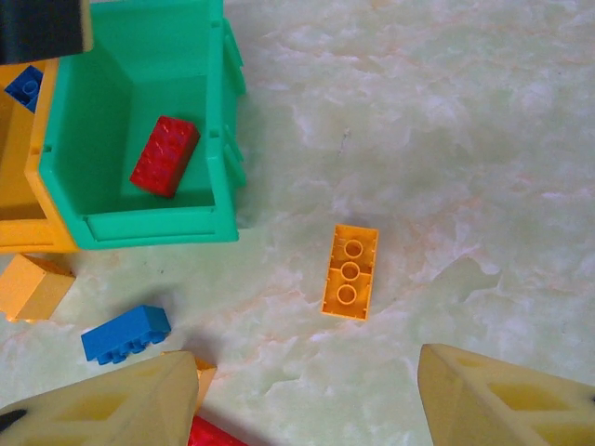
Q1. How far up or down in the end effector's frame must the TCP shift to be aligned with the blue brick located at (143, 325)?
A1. The gripper's vertical error to the blue brick located at (143, 325), expressed in its own frame, is 94 millimetres down.

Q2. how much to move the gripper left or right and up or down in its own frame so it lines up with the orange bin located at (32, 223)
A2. Aligning the claw with the orange bin located at (32, 223) in gripper coordinates takes 197 millimetres left and 37 millimetres down.

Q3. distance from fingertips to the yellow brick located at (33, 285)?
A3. Around 259 millimetres to the yellow brick located at (33, 285).

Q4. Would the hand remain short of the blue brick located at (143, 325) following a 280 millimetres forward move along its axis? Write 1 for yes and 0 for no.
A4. 0

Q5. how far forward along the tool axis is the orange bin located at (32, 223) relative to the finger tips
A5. 167 millimetres.

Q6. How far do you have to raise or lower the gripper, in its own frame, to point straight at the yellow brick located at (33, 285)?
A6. The up/down offset of the yellow brick located at (33, 285) from the tool axis, in gripper coordinates, is 79 millimetres down.

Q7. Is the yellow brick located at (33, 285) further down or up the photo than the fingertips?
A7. In the photo, the yellow brick located at (33, 285) appears further up.

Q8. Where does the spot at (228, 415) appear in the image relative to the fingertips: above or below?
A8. In the image, the spot at (228, 415) is below the fingertips.

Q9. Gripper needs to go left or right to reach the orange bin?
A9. Confirmed: left.

